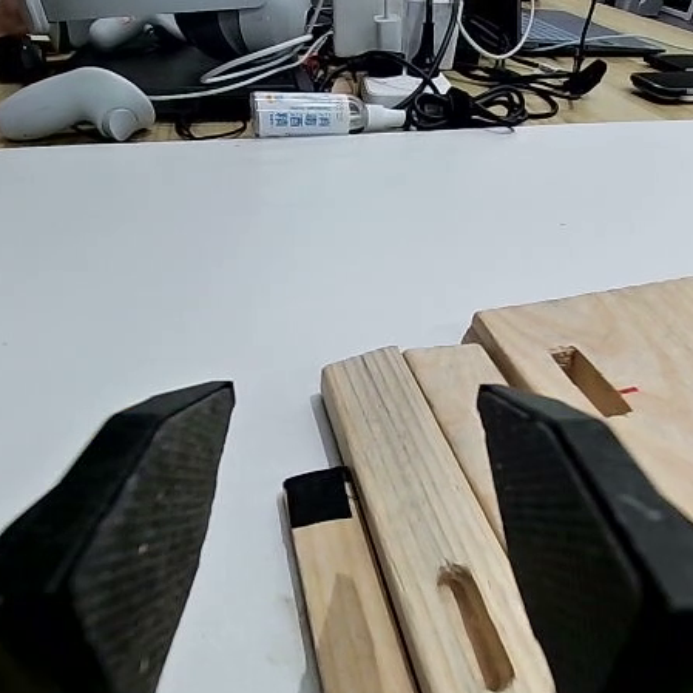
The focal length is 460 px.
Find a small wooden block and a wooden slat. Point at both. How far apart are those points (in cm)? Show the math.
Small wooden block: at (368, 682), depth ≈ 12.6 cm
Wooden slat: at (443, 562), depth ≈ 13.7 cm
Offset across the image ≈ 3.6 cm
Depth offset = 13.7 − 12.6 = 1.1 cm
Straight-line distance = √(offset across the image² + depth offset²) = √(3.6² + 1.1²) = 3.8 cm
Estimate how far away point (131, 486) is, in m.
0.062
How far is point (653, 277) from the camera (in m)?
0.281
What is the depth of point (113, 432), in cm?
7.0
